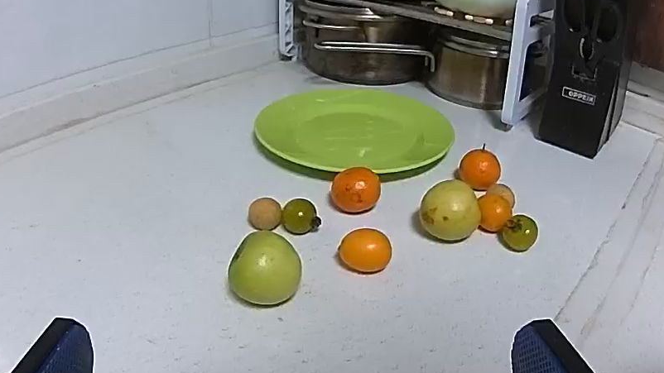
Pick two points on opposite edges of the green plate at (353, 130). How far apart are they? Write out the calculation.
Real size ≈ 22.1 cm
Opposite edges: (253, 127), (454, 137)
Size in the image = √((454 − 253)² + (137 − 127)²) = 201 px
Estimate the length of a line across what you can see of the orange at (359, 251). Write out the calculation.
Real size ≈ 3.9 cm
Opposite edges: (338, 251), (392, 251)
Size in the image = 392 − 338 = 54 px
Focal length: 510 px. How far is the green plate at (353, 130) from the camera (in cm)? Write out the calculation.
Depth = focal length × real size / size in the image = 510 × 22.1 / 201 = 56.1 cm
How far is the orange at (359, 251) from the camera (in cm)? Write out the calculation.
Depth = focal length × real size / size in the image = 510 × 3.9 / 54 = 36.8 cm
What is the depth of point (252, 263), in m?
0.324
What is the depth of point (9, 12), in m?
0.511
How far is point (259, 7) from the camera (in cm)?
78.3
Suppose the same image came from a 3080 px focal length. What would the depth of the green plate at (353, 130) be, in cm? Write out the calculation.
Depth = focal length × real size / size in the image = 3080 × 22.1 / 201 = 338.6 cm
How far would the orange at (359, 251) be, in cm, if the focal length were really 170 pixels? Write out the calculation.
Depth = focal length × real size / size in the image = 170 × 3.9 / 54 = 12.3 cm
